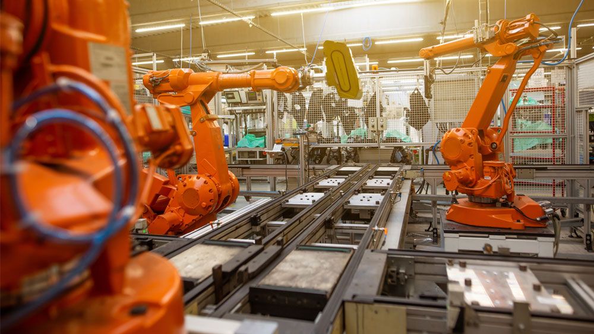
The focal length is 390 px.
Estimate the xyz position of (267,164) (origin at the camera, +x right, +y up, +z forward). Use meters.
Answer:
(-0.55, 0.04, 7.26)

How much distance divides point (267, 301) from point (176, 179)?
300cm

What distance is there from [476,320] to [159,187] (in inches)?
138

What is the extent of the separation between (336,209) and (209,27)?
41.2 feet

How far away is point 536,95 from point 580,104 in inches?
28.0

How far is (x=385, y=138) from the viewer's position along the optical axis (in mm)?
7527

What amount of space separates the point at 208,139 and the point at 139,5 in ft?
32.3

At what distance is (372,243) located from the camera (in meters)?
2.28

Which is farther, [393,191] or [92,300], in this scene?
[393,191]

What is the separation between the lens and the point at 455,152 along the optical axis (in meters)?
3.74

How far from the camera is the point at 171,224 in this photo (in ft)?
13.3

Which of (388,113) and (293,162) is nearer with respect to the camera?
(388,113)

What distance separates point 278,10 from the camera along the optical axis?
11414 millimetres

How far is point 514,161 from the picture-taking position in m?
7.29

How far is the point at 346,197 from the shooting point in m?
3.64

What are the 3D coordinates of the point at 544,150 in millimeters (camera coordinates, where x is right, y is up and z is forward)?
(4422, 287, 6895)

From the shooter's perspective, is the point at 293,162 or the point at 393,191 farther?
the point at 293,162

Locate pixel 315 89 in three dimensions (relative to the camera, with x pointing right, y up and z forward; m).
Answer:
(0.37, 1.57, 7.82)

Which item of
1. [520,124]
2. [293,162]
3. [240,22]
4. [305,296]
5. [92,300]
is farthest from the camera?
[240,22]

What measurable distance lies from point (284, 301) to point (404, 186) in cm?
347

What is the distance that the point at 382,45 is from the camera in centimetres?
1528

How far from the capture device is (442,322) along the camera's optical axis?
1.36 meters

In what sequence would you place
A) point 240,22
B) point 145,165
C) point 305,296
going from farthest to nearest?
point 240,22
point 145,165
point 305,296
